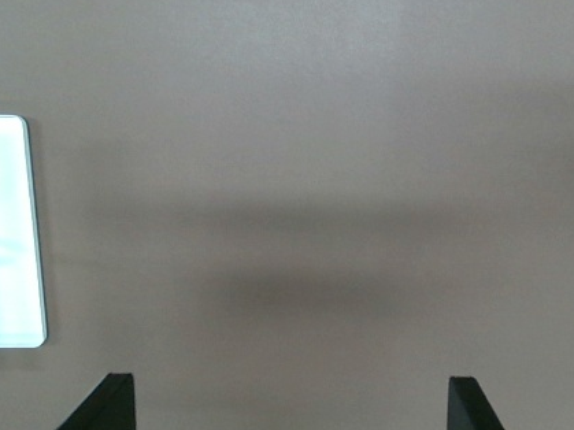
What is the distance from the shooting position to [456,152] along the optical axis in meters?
0.515

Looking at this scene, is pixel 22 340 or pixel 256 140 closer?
pixel 256 140

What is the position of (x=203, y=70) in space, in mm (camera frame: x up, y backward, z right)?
(139, -511, -80)

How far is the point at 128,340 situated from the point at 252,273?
15.2 centimetres

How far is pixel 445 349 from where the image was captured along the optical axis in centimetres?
56.3

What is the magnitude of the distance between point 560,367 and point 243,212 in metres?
0.381

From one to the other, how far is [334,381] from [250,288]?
0.138 metres

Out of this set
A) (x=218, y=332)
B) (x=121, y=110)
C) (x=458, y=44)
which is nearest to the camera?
(x=458, y=44)

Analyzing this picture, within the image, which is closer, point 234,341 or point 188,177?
point 188,177

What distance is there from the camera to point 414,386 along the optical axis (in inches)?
22.64

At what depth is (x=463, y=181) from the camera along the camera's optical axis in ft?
1.710

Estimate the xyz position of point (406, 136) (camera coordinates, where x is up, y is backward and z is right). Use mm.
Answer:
(78, -514, 118)

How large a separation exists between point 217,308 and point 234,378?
0.266 ft

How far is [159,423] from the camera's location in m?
0.599

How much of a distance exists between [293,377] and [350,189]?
21.2cm

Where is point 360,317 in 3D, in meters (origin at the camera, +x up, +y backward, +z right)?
(-0.107, -0.560, 0.078)

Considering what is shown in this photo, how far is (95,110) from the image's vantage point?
1.724ft

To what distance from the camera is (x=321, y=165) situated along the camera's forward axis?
526 millimetres

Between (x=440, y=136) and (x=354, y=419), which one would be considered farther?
(x=354, y=419)

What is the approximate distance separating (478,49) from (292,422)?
436 mm

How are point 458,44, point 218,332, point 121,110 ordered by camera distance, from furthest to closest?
point 218,332
point 121,110
point 458,44

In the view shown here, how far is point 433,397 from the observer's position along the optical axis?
577mm

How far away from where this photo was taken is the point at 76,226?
0.553 m
